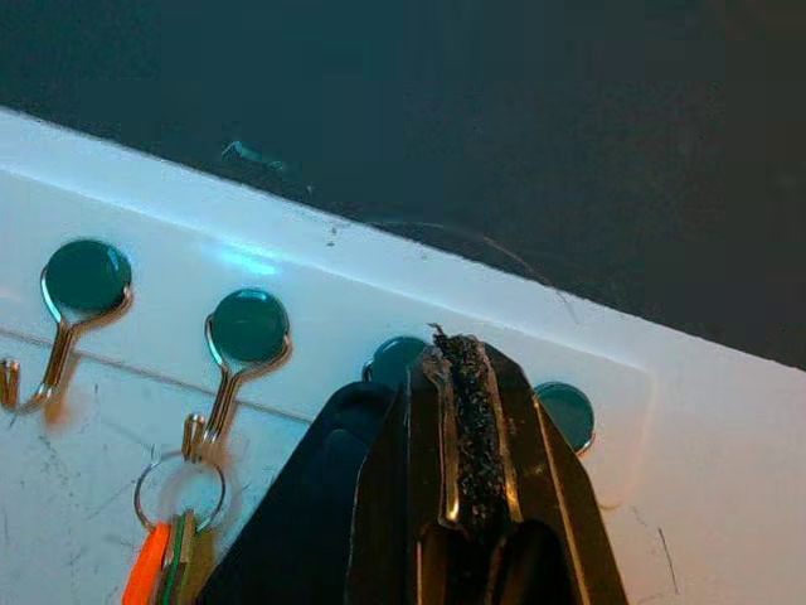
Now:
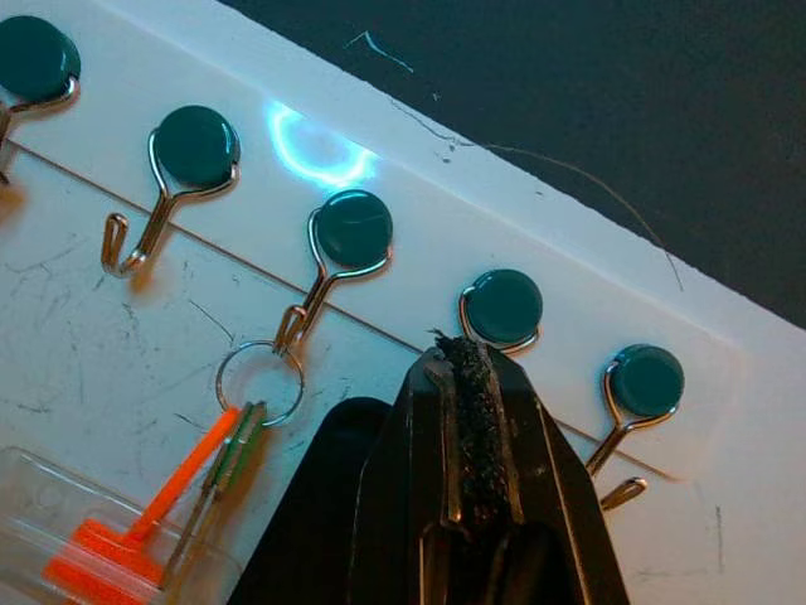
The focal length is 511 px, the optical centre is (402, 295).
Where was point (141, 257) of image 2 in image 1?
[48, 391]
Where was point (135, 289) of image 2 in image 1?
[49, 420]
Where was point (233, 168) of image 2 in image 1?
[126, 288]
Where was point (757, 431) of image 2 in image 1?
[678, 445]
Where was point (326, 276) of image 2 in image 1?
[230, 376]
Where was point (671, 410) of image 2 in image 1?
[589, 441]
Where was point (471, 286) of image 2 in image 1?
[372, 358]
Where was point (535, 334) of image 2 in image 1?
hidden
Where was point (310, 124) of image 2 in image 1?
[196, 234]
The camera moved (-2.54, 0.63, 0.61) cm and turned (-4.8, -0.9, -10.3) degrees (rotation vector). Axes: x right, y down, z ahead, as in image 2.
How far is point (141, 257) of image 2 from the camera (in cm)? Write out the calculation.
Same point in image 1: (48, 391)
Lens distortion: small
Corrected for the turn = (48, 391) rotated by (4.8, 0.9, 10.3) degrees = (55, 284)
Parallax in x = 55 - 141 = -86 px
Pixels from centre = 55 - 402 = -347 px
Depth = (focal length × move right - pixels from centre × move ahead) / parallax = (511 × (-2.54) - (-347) × 0.61) / (-86) = (-1297.94 - (-211.67)) / (-86) = -1086.27 / (-86) = 12.6 cm
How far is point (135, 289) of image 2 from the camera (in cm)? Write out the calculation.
Same point in image 1: (49, 420)
Lens distortion: small
Corrected for the turn = (49, 420) rotated by (4.8, 0.9, 10.3) degrees = (52, 312)
Parallax in x = 52 - 135 = -83 px
Pixels from centre = 52 - 402 = -350 px
Depth = (focal length × move right - pixels from centre × move ahead) / parallax = (511 × (-2.54) - (-350) × 0.61) / (-83) = (-1297.94 - (-213.5)) / (-83) = -1084.44 / (-83) = 13.1 cm
